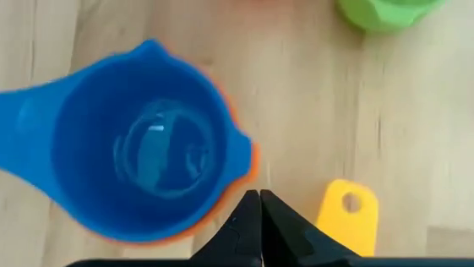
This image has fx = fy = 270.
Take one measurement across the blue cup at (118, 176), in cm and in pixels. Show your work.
Physical size: about 7.6 cm
Opposite edges: (85, 68), (138, 241)
Apparent size = sqrt((138 - 85)^2 + (241 - 68)^2) = 181 px
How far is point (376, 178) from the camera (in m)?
0.166
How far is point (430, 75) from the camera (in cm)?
16.9
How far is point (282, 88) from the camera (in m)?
0.171
